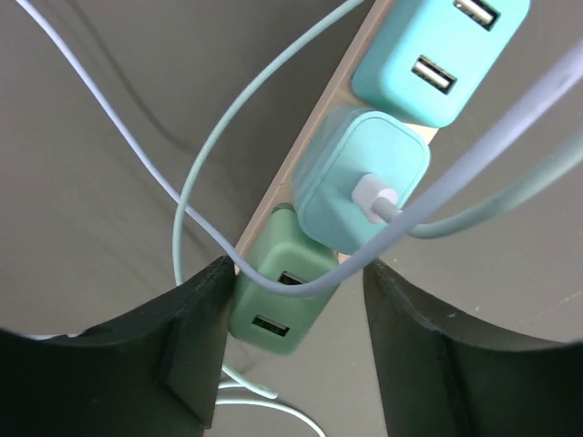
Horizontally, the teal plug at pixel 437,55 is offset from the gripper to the right.
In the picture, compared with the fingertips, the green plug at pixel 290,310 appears lower.
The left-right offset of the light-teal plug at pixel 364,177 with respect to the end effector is 1.8 cm right.
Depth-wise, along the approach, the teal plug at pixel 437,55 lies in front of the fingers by 0.8 cm.
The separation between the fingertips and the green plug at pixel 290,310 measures 3.5 cm.
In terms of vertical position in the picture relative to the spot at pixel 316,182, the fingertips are further down.
